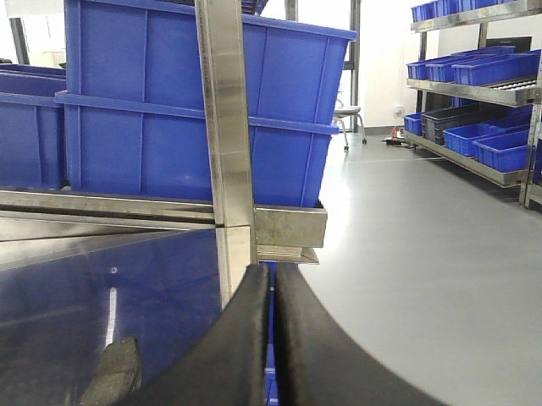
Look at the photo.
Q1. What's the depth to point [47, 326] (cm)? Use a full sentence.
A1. Point [47, 326] lies at roughly 43.6 cm from the camera.

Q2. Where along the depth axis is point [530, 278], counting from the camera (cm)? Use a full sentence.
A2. The depth of point [530, 278] is 217.4 cm.

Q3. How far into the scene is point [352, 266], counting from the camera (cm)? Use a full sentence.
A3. The estimated depth of point [352, 266] from the camera is 237.5 cm.

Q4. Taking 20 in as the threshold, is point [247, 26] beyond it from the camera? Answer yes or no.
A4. Yes.

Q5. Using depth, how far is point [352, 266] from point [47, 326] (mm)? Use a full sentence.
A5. Point [352, 266] and point [47, 326] sit about 2082 mm from each other.

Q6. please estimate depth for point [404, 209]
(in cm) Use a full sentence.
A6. The camera sees point [404, 209] at a depth of 315.1 cm.

